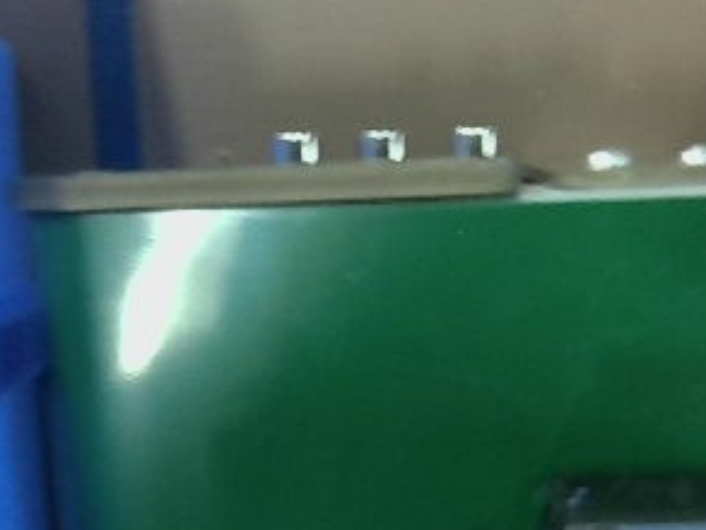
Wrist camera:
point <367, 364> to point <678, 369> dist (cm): 4.9
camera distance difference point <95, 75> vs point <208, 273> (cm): 6.8
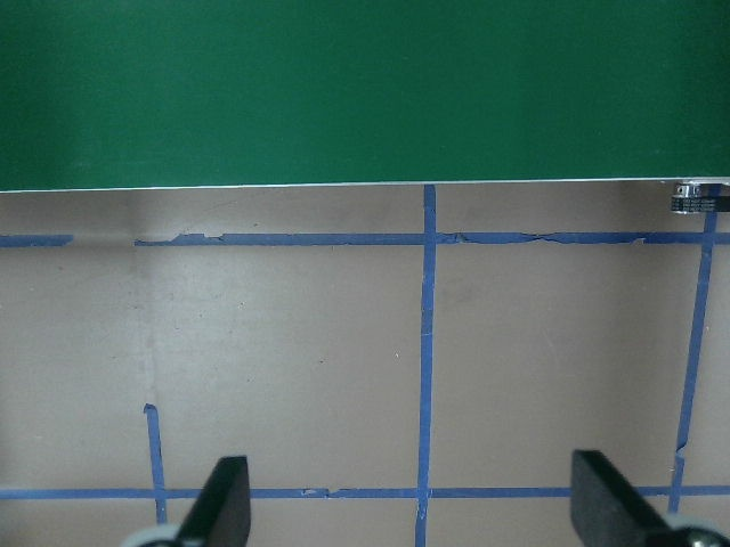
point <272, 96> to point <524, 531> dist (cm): 44.9
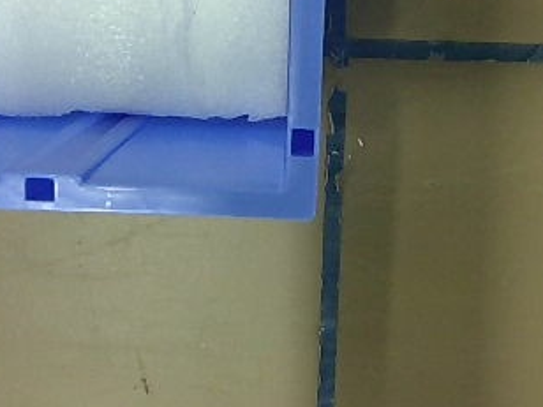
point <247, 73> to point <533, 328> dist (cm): 21.9
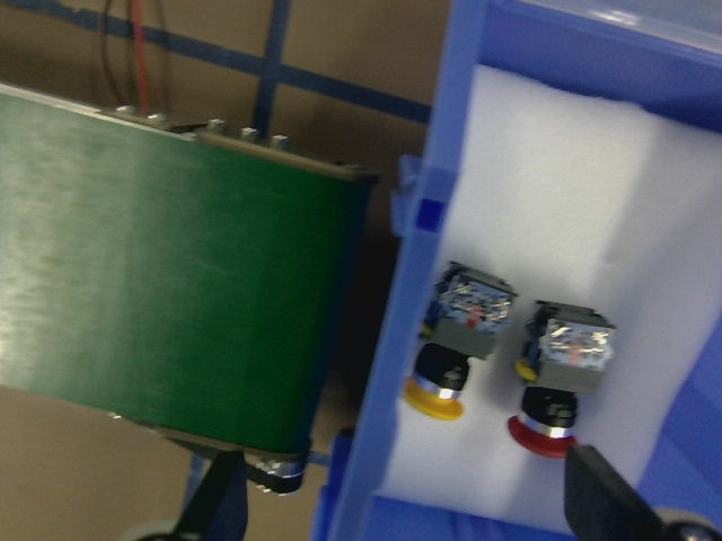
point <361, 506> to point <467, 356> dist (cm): 10.4
